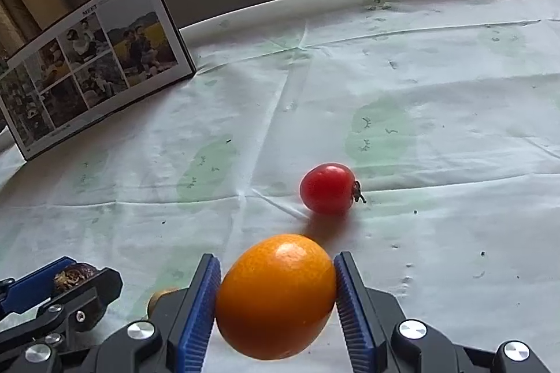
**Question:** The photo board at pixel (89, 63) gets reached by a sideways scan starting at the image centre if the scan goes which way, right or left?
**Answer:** left

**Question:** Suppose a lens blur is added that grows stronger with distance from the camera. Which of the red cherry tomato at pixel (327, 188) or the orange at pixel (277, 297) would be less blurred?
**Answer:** the orange

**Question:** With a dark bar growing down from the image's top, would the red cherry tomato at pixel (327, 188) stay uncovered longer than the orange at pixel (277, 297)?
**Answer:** no

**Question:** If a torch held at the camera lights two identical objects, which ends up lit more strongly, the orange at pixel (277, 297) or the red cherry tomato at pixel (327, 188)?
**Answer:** the orange

